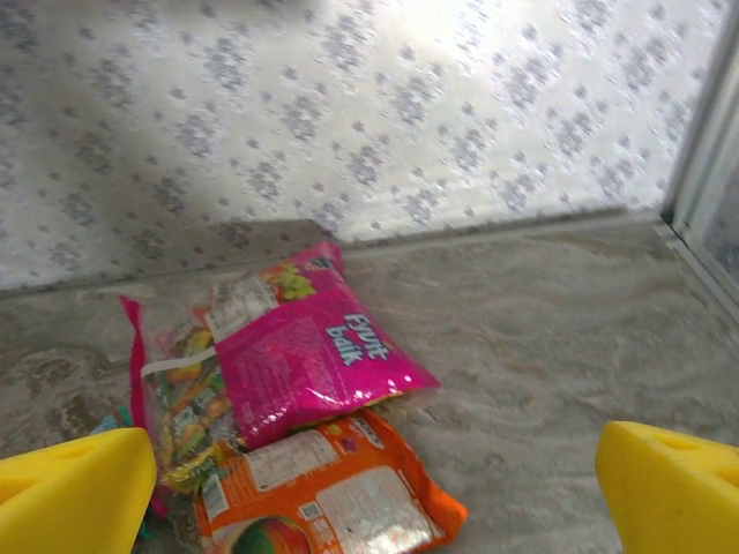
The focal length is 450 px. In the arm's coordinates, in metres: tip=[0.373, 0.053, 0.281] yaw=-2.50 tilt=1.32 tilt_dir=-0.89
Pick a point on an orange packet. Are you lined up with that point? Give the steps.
Orange packet: pixel (342, 487)
Going straight down, the gripper lands: below the picture
Gap right in the picture ≈ -0.056 m
Gap up in the picture ≈ 0.093 m
Picture right, in the arm's axes = (cos(yaw), sin(yaw)) = (cos(-2.50), sin(-2.50)) = (-0.801, -0.598)
Picture up, in the arm's axes = (-sin(yaw), cos(yaw)) = (0.598, -0.801)
Move = gap right × picture right + gap up × picture up = -0.056 × (-0.801, -0.598) + 0.093 × (0.598, -0.801) = (0.100, -0.041) m
Target = tip + move = (0.373, 0.053) + (0.100, -0.041) = (0.473, 0.012) m
Length of the move = √(0.100² + (-0.041)²) = 0.108 m
Lined up (within 0.02 m)? 0.108 ≥ 0.02, so no
